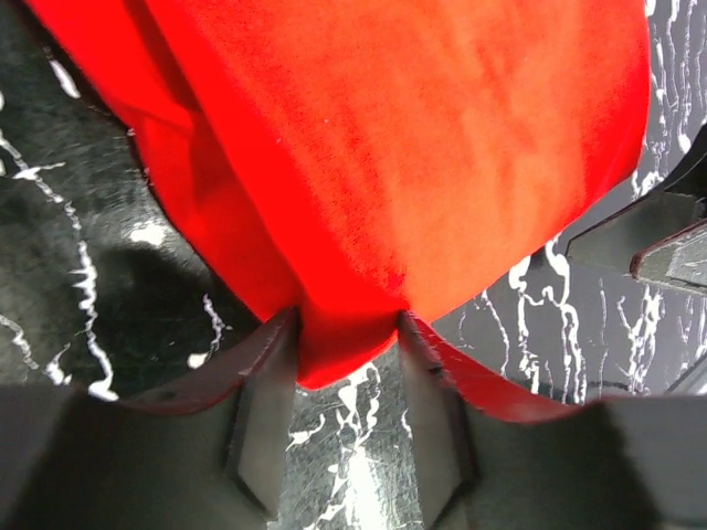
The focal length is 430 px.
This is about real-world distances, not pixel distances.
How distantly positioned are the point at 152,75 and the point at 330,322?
8.7 centimetres

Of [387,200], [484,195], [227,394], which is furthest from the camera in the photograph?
[484,195]

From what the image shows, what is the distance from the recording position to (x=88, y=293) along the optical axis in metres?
0.13

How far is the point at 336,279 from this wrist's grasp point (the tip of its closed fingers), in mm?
23

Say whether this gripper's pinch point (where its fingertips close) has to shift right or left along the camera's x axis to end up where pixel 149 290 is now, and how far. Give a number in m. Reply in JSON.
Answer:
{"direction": "left", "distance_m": 0.065}

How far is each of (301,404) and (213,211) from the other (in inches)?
3.54

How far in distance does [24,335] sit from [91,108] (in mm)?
69

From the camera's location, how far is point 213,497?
6.3 centimetres

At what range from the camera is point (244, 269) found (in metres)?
0.14

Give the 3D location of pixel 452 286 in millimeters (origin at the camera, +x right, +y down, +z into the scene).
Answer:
(37, 7, 164)

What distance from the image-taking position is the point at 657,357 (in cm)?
39.8

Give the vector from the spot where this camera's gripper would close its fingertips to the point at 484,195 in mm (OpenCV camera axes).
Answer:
(52, -48, 17)

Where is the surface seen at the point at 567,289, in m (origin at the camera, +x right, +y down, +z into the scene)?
(0.144, 0.014, 0.292)

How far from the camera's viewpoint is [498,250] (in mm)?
179

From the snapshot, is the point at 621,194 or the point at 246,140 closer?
the point at 246,140

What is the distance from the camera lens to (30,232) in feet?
0.40

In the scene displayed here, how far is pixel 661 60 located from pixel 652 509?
424 mm

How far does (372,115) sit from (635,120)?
0.582 feet

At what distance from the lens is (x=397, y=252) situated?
0.14 meters

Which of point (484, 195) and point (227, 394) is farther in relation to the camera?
point (484, 195)

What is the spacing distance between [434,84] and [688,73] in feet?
1.16

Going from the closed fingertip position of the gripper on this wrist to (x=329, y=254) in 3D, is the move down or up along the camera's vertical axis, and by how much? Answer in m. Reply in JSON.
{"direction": "up", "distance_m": 0.024}

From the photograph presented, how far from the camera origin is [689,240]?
18.0 centimetres

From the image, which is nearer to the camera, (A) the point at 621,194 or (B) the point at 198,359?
(B) the point at 198,359

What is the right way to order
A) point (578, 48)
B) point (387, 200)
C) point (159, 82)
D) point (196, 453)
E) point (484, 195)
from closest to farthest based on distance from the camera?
point (196, 453) → point (159, 82) → point (387, 200) → point (484, 195) → point (578, 48)

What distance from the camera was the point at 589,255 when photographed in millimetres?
253

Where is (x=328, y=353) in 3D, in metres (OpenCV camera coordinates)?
(-0.009, 0.029, 0.145)
